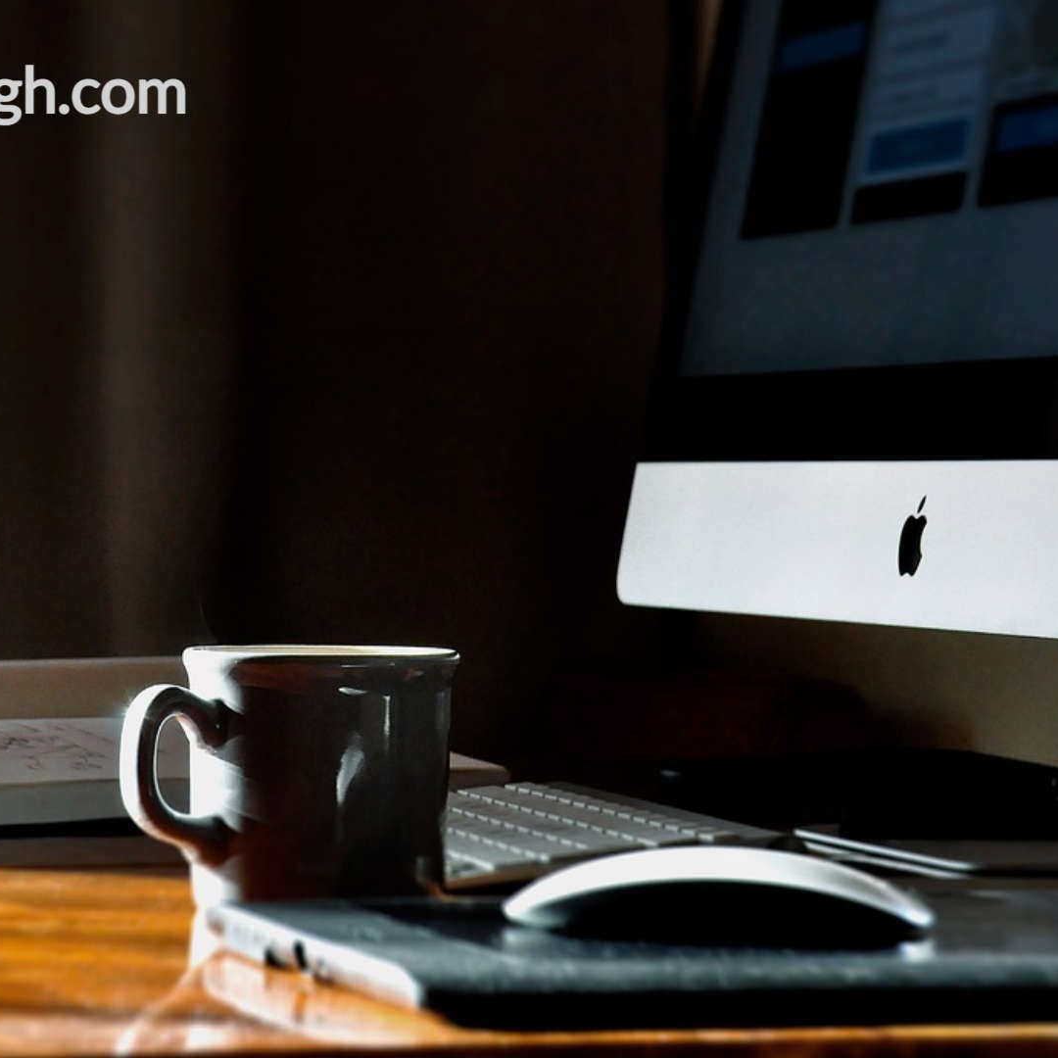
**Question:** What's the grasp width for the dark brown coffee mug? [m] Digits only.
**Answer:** 0.099

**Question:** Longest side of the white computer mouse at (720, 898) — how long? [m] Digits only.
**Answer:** 0.113

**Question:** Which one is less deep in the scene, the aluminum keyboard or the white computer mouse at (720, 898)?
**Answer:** white computer mouse

